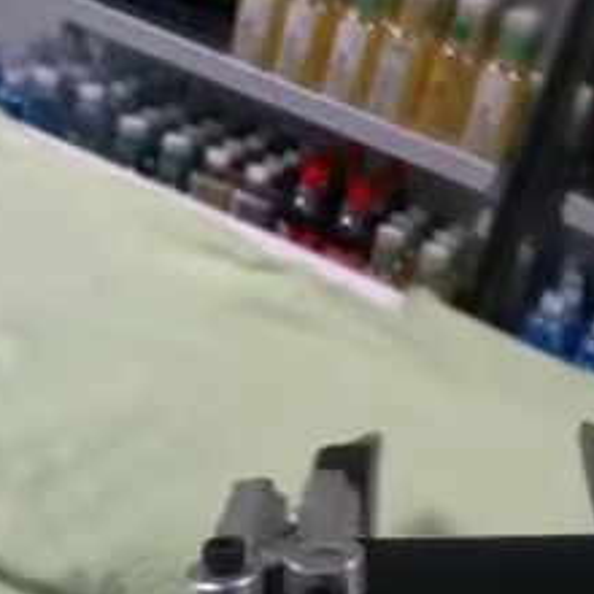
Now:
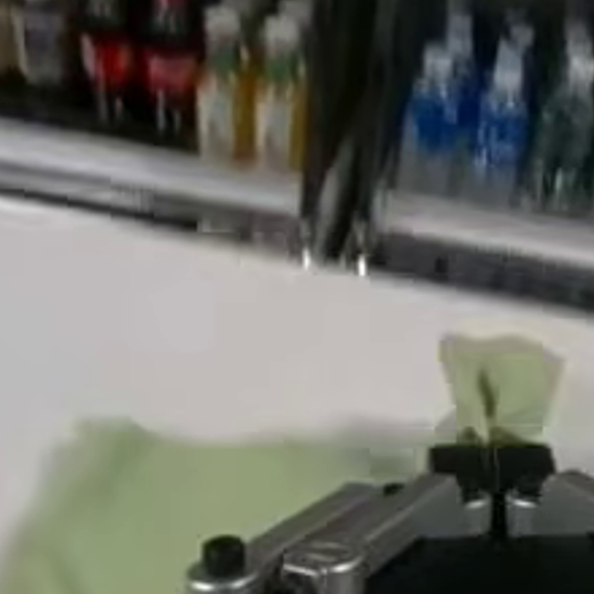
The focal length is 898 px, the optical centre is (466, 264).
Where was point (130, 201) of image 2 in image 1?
hidden
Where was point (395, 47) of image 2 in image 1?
[524, 279]
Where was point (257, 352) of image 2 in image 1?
[491, 374]
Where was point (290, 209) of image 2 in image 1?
hidden
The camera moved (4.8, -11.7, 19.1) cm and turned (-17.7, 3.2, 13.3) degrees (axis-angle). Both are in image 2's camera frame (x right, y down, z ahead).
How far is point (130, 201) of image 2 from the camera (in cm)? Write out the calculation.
Match in image 1: hidden, so can't triangulate
Depth ≈ 106.0 cm
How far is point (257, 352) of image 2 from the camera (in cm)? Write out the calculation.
Match in image 1: (491, 374)
Lens distortion: small
Corrected for the turn = (491, 374) rotated by (17.7, -3.2, -13.3) degrees = (433, 94)
Disparity in y = 94 − 352 = -258 px
Pixels from centre = 94 − 264 = -170 px
Depth = (focal length × move down − pixels from centre × move ahead) ÷ disparity = (898 × (-11.7) − (-170) × 19.1) ÷ (-258) = (-10506.6 − (-3247)) ÷ (-258) = -7259.6 ÷ (-258) = 28.1 cm
